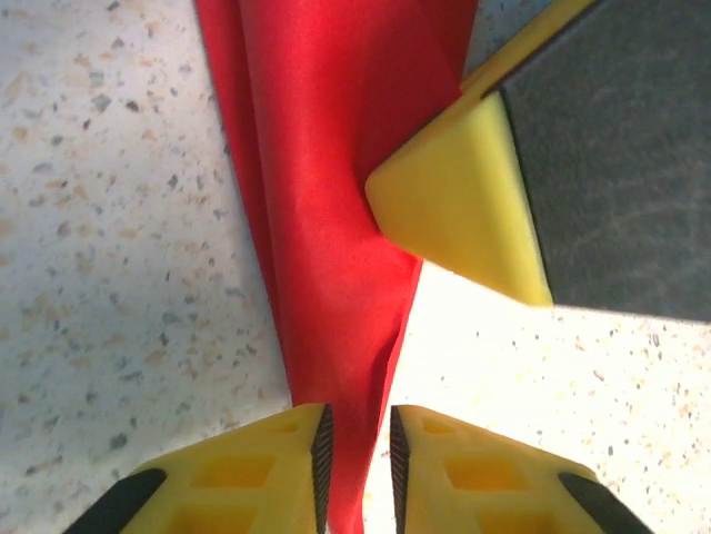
Distance between end-effector fingertips and the red paper sheet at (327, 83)? In mm, please.
74
